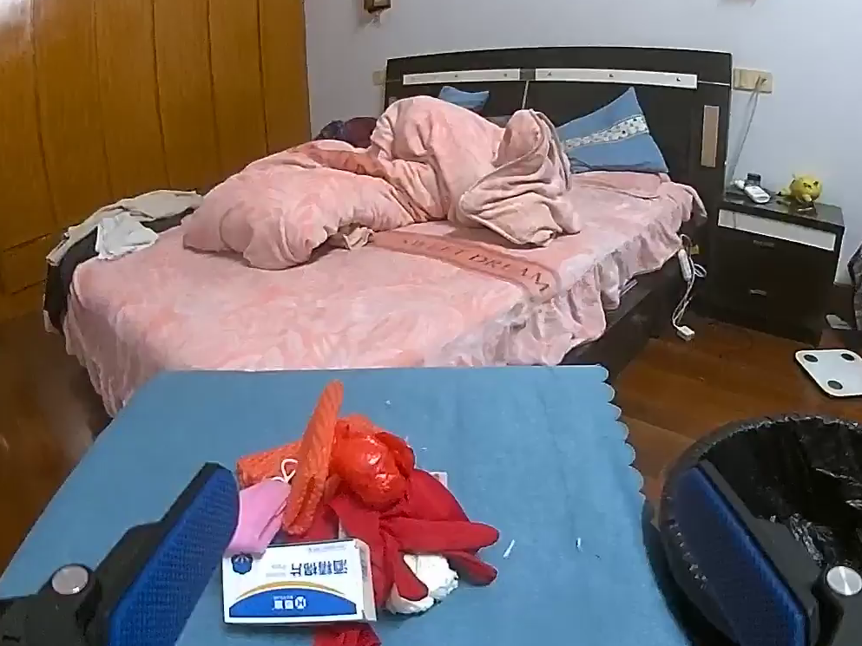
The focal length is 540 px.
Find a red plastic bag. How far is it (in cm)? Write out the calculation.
Location: (375, 465)
Edge pixels: (330, 458), (408, 476)
Size in pixels = sqrt((408 - 330)^2 + (476 - 458)^2) = 80 px
Physical size ≈ 5.7 cm
Distance from the camera = focal length * physical size / size in pixels = 540 * 5.7 / 80 = 38.5 cm
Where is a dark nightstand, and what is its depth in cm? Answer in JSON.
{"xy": [775, 253], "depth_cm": 165.5}
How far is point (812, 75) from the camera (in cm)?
161.3
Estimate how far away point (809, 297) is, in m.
1.62
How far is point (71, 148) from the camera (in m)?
2.29
